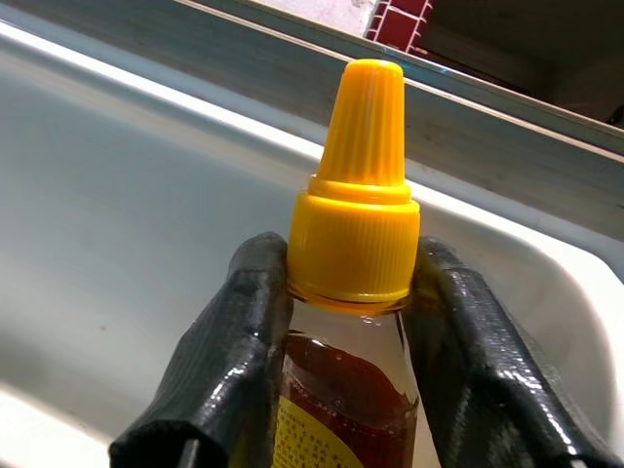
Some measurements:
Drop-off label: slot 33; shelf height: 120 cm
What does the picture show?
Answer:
A gripper with two dark fingers holds a bottle of dark reddish-brown liquid with a yellow cap, in front of a pale, smooth-walled container.
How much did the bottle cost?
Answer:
I can't tell its price from the photo.
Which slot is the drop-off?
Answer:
Slot 33
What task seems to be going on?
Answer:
Picking up or placing a bottle
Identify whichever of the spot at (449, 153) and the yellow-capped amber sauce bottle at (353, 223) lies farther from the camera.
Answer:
The spot at (449, 153).
